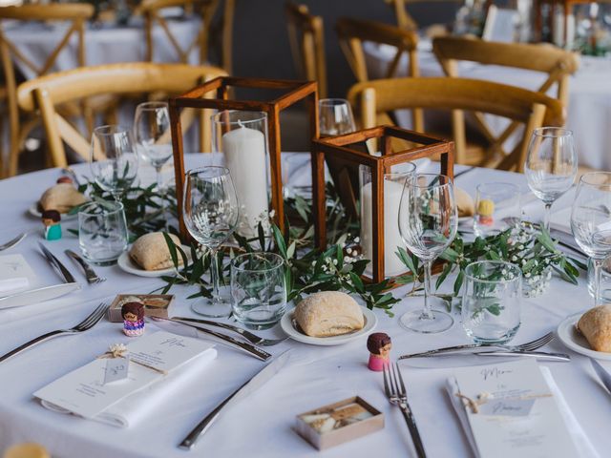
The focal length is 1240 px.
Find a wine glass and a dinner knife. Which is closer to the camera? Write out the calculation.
Wine glass: at (428, 240), depth ≈ 154.3 cm
Dinner knife: at (236, 398), depth ≈ 138.4 cm
Compare the depths: 138.4 < 154.3
Answer: dinner knife
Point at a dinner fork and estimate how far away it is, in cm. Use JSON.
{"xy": [485, 347], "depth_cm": 145.9}
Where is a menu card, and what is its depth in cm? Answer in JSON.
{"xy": [137, 385], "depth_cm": 140.6}
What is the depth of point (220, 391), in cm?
142.0
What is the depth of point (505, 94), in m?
2.414
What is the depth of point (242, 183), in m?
1.790
